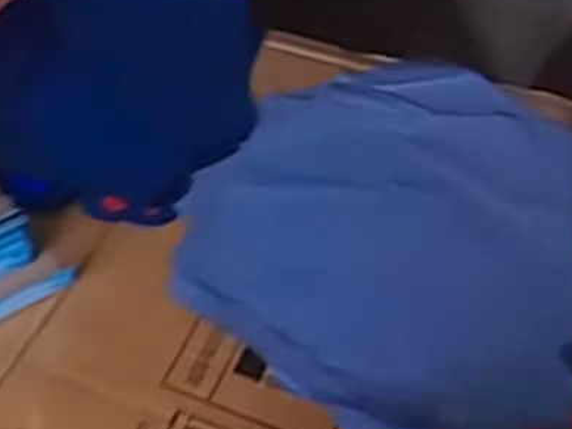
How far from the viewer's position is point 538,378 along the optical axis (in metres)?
0.546

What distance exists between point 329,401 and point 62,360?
0.474ft

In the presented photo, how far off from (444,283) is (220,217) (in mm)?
138

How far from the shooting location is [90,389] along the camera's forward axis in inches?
20.32

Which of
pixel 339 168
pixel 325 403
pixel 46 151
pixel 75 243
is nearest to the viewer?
pixel 325 403

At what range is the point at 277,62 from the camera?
73.3 centimetres

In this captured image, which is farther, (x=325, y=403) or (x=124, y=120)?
(x=124, y=120)

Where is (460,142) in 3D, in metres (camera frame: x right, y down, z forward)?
(0.117, -0.049, 0.675)

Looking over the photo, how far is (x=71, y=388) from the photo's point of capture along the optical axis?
51.6cm

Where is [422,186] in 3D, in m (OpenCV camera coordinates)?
(0.087, -0.018, 0.638)

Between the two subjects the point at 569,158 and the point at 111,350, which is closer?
the point at 111,350

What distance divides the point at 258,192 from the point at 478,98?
0.186 m

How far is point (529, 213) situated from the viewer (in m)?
0.627

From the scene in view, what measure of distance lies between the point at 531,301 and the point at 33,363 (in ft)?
0.925

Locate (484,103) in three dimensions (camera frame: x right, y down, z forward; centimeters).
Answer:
(13.8, -7.8, 70.0)

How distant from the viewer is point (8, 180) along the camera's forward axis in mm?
594

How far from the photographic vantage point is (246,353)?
0.533 m

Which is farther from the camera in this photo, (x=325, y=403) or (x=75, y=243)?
(x=75, y=243)

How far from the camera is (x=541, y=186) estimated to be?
647mm

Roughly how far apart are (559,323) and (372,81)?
0.755 ft

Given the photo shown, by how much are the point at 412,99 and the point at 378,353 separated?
230mm

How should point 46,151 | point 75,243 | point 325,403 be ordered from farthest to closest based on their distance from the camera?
1. point 46,151
2. point 75,243
3. point 325,403

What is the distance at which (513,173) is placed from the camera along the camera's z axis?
0.654 metres
